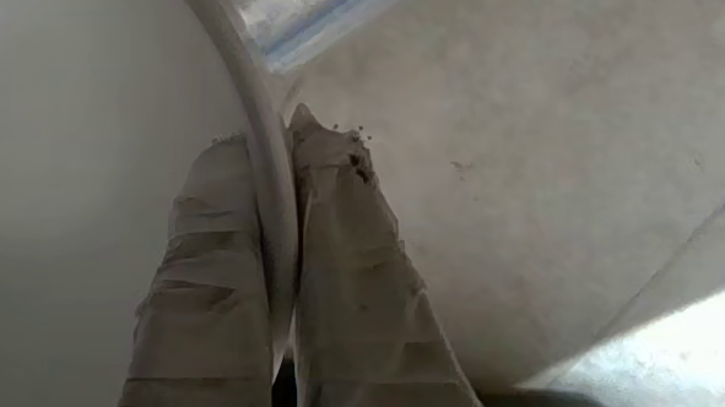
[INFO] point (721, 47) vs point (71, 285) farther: point (721, 47)
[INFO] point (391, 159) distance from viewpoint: 68.3 centimeters
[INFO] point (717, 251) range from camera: 68.6 centimeters
